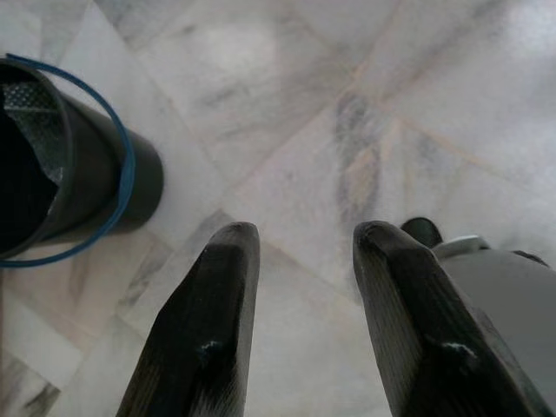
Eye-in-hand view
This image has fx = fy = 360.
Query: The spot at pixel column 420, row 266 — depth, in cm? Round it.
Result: 7 centimetres.
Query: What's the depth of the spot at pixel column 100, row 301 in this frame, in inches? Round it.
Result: 31 inches.
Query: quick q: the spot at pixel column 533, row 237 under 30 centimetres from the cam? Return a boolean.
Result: False
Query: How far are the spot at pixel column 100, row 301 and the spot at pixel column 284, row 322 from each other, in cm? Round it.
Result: 43 centimetres.
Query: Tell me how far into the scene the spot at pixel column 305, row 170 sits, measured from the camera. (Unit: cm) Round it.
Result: 67 centimetres.
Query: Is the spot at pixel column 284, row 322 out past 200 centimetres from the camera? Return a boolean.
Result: False
